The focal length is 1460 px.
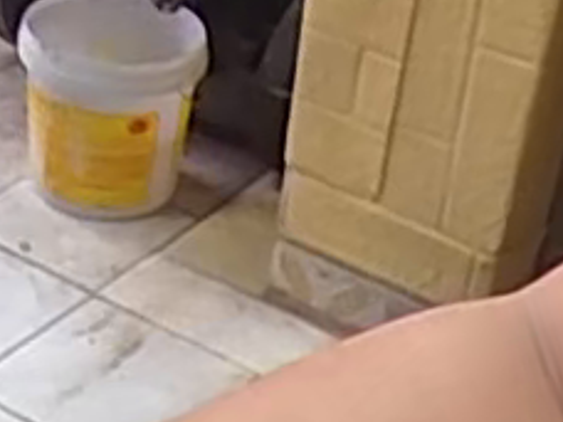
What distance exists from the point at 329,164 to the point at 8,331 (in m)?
0.361

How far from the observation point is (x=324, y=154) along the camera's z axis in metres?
1.460

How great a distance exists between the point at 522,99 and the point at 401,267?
0.228 metres

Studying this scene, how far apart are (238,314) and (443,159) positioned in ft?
0.940

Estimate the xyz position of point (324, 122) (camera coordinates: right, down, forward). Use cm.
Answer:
(4.2, -8.7, 144.5)

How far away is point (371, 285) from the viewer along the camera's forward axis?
149.3cm

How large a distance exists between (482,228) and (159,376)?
13.39 inches

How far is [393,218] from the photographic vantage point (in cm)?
145.4

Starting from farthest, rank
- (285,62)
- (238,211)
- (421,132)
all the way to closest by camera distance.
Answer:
(238,211)
(285,62)
(421,132)

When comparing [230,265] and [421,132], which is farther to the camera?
[230,265]

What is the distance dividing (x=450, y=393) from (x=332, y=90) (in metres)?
1.061

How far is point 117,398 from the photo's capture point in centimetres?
139.1

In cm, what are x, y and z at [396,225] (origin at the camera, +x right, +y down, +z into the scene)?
(11.2, 1.4, 145.3)

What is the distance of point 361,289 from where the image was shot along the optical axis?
59.12 inches

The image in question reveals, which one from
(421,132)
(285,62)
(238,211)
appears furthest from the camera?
(238,211)

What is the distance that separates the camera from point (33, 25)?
5.322ft

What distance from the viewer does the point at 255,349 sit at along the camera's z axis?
1502mm

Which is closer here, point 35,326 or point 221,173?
point 35,326

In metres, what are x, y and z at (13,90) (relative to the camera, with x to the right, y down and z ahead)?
(-0.360, -0.162, 1.944)

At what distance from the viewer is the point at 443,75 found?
1374 mm

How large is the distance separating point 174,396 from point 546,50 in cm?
47.2

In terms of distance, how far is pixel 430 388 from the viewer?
1.242ft

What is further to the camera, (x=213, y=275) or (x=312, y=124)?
(x=213, y=275)
